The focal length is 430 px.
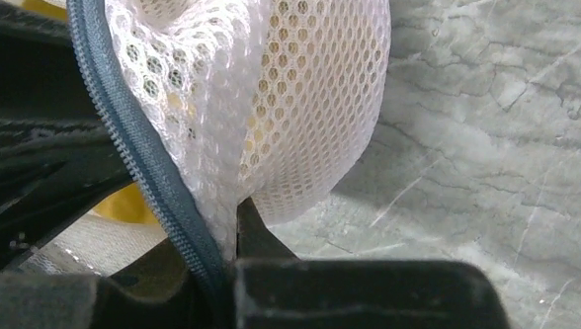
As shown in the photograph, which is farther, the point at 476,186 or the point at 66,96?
the point at 476,186

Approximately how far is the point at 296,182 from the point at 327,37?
0.044 meters

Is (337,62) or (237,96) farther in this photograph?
(337,62)

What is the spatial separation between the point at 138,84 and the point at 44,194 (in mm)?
51

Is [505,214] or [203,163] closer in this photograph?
[203,163]

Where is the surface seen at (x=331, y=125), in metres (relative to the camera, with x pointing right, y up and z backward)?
(0.011, 0.011, -0.124)

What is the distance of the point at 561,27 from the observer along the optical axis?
0.157 meters

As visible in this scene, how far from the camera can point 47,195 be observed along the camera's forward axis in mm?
103

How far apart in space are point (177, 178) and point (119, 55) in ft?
0.078

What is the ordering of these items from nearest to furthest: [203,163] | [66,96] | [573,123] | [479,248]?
[203,163]
[66,96]
[573,123]
[479,248]

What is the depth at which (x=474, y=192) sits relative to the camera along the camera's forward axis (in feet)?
0.586

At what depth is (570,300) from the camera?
17.5 centimetres

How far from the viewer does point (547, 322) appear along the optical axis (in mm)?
179

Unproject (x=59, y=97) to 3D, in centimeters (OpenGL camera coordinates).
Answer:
(-6.1, 1.8, -10.7)

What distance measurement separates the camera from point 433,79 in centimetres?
17.6

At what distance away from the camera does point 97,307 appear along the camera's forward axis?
0.032 meters

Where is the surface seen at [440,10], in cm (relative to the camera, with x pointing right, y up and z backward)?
(5.7, 6.0, -16.9)

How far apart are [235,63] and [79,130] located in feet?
0.128

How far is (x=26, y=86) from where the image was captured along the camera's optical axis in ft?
0.326

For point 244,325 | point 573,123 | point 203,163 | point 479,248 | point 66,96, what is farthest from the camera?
point 479,248

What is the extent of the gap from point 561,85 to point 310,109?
0.342 ft

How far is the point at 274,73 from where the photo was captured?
0.322 feet
